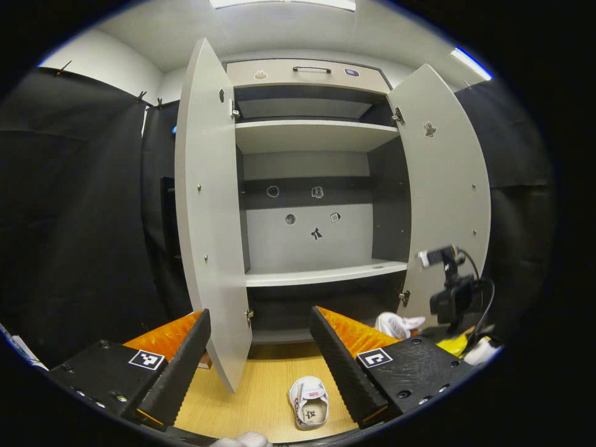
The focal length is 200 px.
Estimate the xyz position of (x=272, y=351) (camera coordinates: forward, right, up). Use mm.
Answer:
(532, -65, -487)

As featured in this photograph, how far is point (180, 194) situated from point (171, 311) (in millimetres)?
1069

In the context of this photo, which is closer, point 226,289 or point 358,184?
point 226,289

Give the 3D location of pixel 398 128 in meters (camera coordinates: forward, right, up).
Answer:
(0.502, 0.330, 0.332)

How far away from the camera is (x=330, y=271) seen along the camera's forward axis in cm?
53.0

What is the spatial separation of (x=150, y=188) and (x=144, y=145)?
1.050 ft

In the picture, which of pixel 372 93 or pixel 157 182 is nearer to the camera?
pixel 372 93

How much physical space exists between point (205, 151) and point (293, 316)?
0.58 m

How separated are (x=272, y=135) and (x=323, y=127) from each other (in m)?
0.15

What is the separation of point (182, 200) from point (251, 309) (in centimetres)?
42.4

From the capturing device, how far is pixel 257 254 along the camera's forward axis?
0.68 m

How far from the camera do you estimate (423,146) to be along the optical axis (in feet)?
1.36

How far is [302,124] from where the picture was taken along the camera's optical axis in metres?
0.46

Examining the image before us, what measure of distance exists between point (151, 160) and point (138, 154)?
0.313 feet

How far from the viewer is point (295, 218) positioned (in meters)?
0.69

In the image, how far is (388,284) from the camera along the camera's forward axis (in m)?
0.59

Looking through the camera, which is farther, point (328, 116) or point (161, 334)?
point (328, 116)

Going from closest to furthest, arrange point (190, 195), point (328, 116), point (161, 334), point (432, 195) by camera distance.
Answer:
1. point (161, 334)
2. point (190, 195)
3. point (432, 195)
4. point (328, 116)

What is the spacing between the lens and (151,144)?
2.669 feet

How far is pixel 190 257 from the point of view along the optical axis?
193 mm

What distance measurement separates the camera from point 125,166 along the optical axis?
675 mm

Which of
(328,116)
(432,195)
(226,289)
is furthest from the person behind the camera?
(328,116)

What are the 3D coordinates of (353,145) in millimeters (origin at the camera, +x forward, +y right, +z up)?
(637, 206, 309)
